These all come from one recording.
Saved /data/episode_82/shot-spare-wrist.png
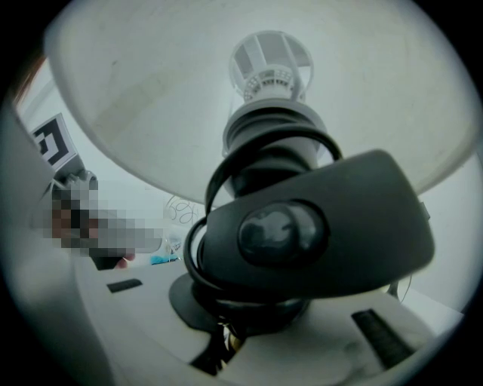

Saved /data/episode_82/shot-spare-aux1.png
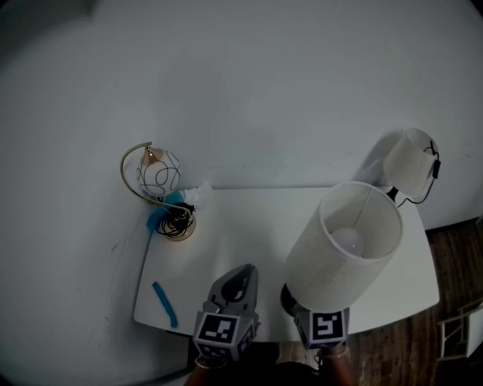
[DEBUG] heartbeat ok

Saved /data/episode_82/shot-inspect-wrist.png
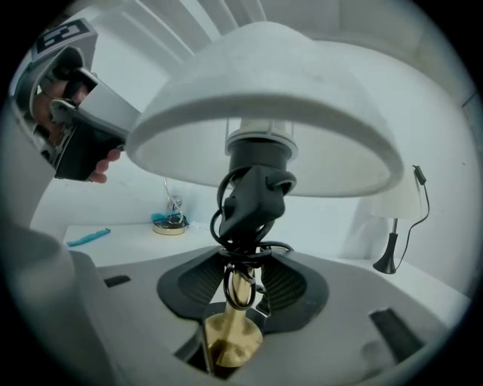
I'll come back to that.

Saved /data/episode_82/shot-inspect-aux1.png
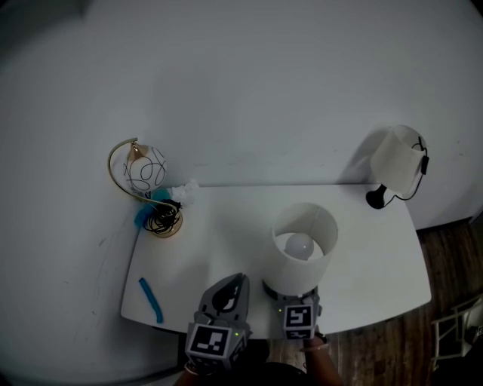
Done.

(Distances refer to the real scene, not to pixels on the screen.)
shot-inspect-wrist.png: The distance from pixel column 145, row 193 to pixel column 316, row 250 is 83.8 cm.
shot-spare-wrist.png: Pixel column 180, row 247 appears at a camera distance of 59.8 cm.
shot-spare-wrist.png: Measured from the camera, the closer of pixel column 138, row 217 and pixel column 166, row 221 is pixel column 138, row 217.
